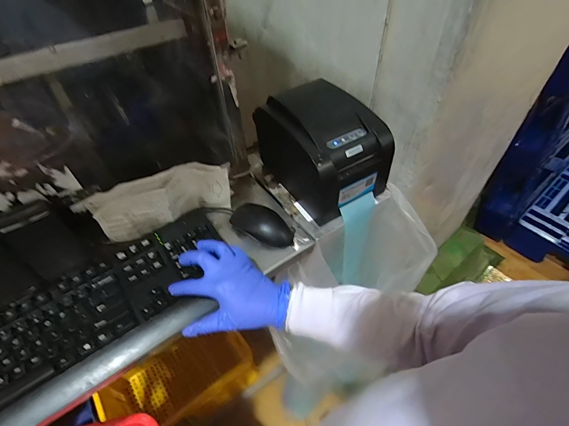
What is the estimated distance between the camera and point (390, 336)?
0.390 m

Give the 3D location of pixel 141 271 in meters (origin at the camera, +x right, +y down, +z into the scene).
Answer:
(-0.212, 0.087, 0.466)

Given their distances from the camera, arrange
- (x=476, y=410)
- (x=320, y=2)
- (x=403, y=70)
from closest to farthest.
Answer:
(x=476, y=410), (x=403, y=70), (x=320, y=2)

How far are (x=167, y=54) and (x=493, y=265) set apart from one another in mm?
1768

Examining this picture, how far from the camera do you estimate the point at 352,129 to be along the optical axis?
505 millimetres

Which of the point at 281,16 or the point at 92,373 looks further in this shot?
the point at 281,16

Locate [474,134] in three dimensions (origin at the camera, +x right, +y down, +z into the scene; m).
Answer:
(0.637, -0.264, 1.049)

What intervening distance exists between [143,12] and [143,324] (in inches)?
20.04

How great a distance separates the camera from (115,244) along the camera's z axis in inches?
19.68

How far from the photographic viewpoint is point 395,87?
24.14 inches

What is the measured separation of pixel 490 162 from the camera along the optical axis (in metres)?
1.234

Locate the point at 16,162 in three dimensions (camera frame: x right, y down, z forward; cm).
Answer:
(-49.7, -9.3, 58.2)

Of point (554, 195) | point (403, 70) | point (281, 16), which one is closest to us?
point (403, 70)

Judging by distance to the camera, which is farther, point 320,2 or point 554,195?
point 554,195

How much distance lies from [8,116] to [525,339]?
2.614 ft

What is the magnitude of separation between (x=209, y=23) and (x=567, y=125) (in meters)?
1.668

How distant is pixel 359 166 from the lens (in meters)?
0.502

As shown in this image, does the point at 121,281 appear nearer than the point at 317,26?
Yes

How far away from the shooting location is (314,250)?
54.5cm

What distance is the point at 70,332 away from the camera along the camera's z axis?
411 mm

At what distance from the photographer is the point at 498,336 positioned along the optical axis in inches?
8.46

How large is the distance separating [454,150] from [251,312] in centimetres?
104.4
